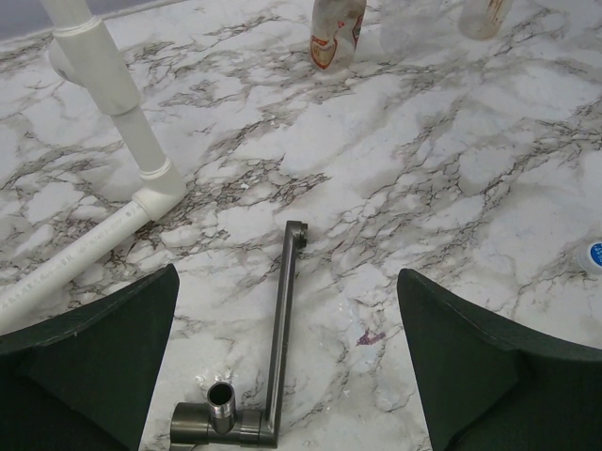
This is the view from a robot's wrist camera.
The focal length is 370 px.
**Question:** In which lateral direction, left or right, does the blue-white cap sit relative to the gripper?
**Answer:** Right, that's it.

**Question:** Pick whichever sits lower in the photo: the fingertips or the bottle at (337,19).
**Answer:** In the photo, the fingertips appear lower than the bottle at (337,19).

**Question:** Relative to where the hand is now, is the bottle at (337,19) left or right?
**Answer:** I'm going with right.

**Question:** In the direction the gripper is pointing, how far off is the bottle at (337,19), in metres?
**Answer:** About 0.352 m.

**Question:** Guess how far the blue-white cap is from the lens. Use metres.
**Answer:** The camera is 0.355 m from the blue-white cap.

